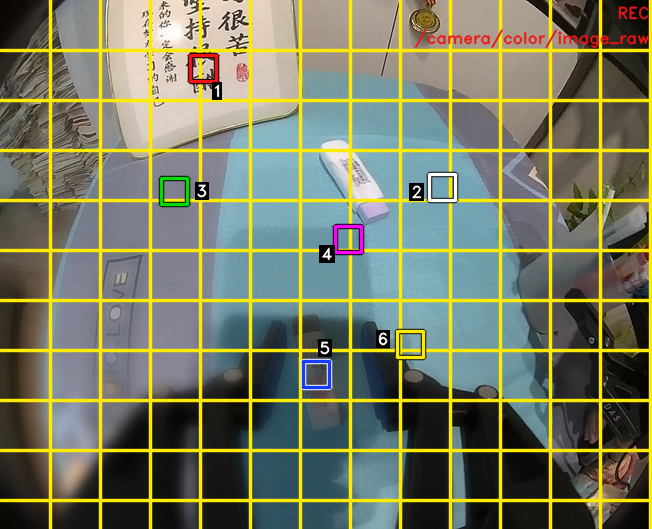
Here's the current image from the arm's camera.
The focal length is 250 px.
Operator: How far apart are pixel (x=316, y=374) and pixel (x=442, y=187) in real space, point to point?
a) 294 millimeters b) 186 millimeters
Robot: b) 186 millimeters
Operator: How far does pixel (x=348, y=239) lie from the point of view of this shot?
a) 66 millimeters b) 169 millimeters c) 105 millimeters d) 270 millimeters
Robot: b) 169 millimeters
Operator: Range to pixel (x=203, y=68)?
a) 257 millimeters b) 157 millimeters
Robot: b) 157 millimeters
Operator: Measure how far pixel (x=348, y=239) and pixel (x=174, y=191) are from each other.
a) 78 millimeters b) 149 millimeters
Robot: b) 149 millimeters
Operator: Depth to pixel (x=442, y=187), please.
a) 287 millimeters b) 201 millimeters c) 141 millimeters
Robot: b) 201 millimeters
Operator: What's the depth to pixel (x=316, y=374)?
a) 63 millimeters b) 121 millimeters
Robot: b) 121 millimeters
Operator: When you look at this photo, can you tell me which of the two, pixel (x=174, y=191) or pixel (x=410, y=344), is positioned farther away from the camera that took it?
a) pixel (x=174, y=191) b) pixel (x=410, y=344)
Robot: a) pixel (x=174, y=191)
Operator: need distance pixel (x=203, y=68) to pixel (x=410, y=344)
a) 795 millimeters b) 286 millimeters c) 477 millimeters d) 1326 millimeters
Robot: b) 286 millimeters
